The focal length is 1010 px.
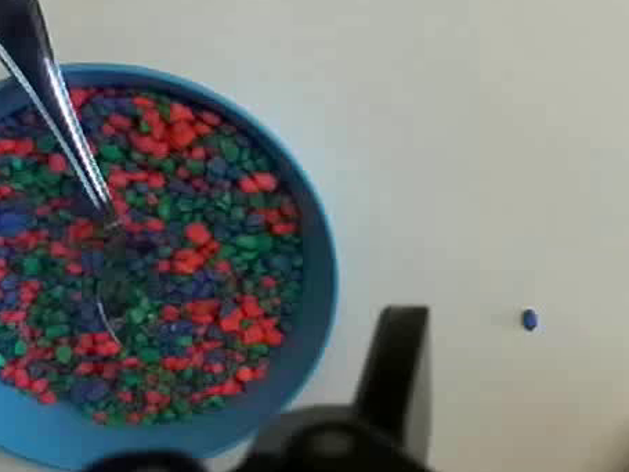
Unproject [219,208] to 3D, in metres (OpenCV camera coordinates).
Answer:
(-0.039, -0.012, 0.448)

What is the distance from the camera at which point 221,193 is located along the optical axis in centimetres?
44.4

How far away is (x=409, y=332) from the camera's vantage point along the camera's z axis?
144 millimetres

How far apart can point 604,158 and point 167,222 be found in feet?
0.664

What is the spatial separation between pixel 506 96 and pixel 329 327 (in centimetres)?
13.4

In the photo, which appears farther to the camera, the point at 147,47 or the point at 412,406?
the point at 147,47

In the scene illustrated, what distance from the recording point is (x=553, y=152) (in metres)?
0.472

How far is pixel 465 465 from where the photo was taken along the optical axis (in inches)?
20.67

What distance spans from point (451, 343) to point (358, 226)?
0.077m

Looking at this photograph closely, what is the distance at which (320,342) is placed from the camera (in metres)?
0.455

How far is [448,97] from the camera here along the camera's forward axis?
0.465m

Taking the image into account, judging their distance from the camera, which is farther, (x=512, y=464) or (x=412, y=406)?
(x=512, y=464)

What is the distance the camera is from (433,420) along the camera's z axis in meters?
0.517

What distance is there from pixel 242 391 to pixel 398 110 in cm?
14.6

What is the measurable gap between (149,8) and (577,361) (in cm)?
26.3

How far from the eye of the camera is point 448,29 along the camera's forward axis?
456mm

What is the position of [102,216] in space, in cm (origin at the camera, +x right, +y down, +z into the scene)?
(-8.7, -0.8, 45.4)

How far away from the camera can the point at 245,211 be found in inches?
17.61

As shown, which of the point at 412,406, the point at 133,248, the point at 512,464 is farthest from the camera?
the point at 512,464

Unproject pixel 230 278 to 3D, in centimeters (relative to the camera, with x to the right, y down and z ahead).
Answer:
(-3.5, 1.9, 46.1)

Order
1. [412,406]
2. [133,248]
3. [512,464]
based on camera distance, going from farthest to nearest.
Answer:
1. [512,464]
2. [133,248]
3. [412,406]

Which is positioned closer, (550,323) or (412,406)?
(412,406)

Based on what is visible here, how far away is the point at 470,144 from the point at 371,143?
0.152 ft
